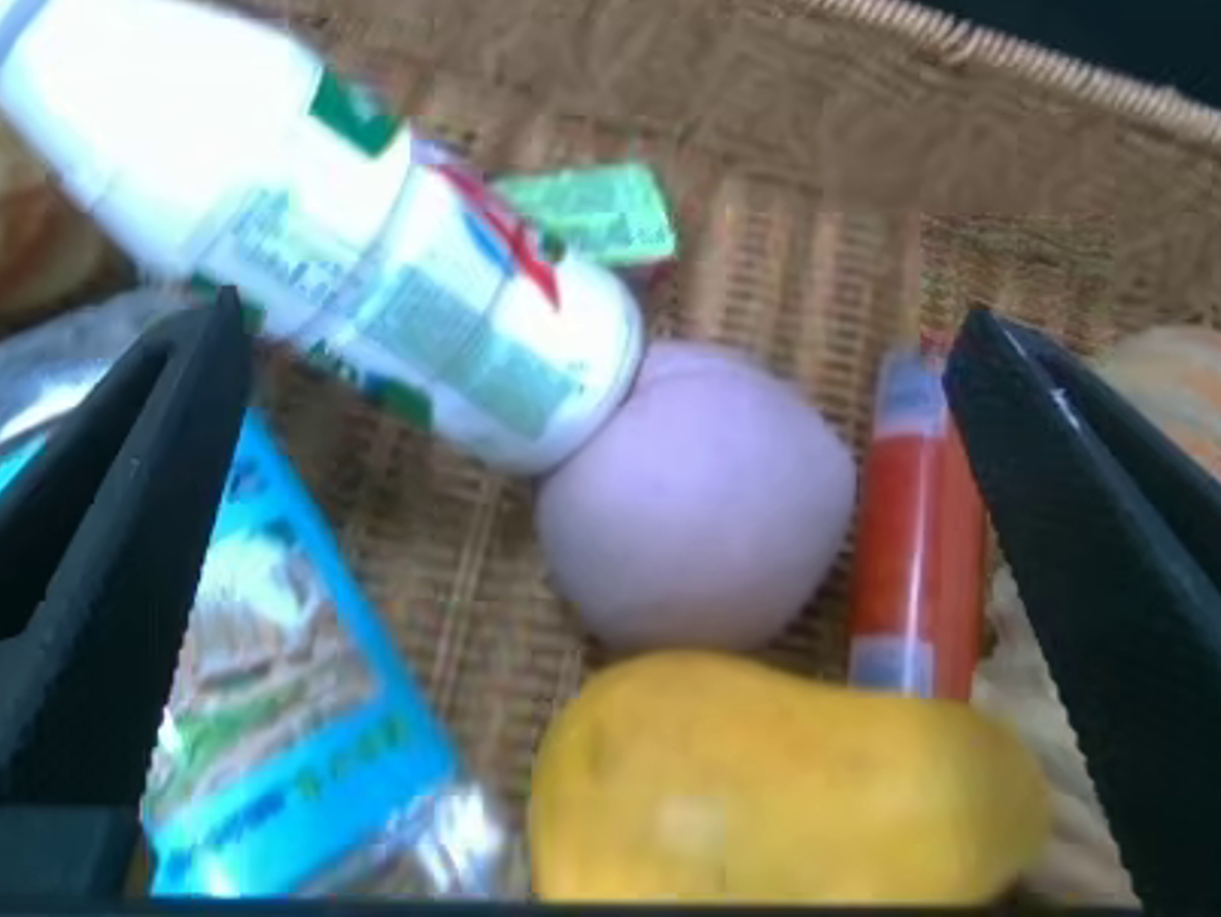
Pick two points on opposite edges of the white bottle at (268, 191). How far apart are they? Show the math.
True size: about 4.0 cm
Edges: (217, 281), (336, 73)
Size in pixels = sqrt((336 - 217)^2 + (281 - 73)^2) = 240 px
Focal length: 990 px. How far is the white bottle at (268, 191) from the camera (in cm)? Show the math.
Depth = focal length * true size / size in pixels = 990 * 4.0 / 240 = 16.5 cm
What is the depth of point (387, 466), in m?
0.236
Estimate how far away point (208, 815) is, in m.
0.148
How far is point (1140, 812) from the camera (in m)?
0.088
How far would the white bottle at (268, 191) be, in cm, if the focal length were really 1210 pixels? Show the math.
Depth = focal length * true size / size in pixels = 1210 * 4.0 / 240 = 20.2 cm
